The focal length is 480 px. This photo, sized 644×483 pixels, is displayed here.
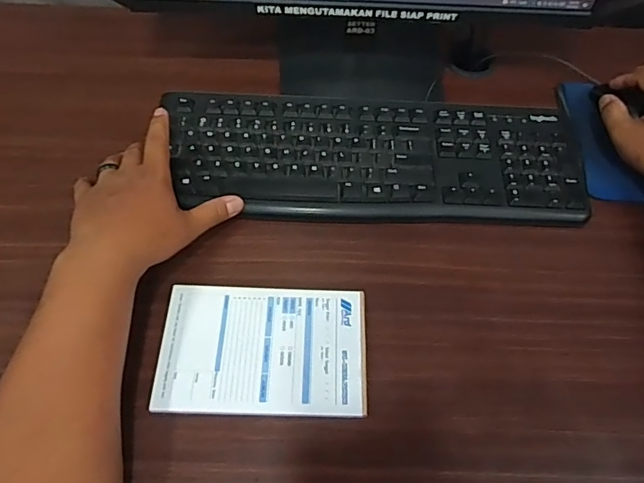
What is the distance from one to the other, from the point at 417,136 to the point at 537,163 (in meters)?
0.125

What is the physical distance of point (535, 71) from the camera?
60.1 cm

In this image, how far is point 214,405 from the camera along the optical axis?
14.73 inches

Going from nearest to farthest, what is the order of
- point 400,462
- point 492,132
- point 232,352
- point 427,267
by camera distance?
point 400,462
point 232,352
point 427,267
point 492,132

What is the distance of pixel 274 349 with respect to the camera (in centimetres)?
39.7

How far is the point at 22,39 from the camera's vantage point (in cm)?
60.5

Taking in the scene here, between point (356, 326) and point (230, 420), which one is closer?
point (230, 420)

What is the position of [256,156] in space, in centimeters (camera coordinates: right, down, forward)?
(-6.6, -8.6, 48.5)

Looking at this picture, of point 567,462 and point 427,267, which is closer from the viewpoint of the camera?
point 567,462

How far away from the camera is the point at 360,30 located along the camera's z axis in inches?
22.79

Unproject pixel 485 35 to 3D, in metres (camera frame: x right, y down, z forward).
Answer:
(0.202, -0.254, 0.594)

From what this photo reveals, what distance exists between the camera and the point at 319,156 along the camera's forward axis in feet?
1.603

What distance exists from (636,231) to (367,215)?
270 mm

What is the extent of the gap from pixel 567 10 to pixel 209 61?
409mm

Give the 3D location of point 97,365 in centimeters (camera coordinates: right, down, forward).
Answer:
(-15.2, 8.4, 32.6)

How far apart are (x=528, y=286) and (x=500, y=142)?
0.515 feet

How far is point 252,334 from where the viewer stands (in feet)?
1.320

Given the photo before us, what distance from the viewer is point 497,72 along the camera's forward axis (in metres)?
0.586

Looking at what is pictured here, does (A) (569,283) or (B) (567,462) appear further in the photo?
(A) (569,283)

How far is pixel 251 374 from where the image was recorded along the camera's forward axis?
0.385m

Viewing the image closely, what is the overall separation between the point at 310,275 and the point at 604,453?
0.898ft

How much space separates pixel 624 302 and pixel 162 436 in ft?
1.360

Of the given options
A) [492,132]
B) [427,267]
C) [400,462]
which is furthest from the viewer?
[492,132]
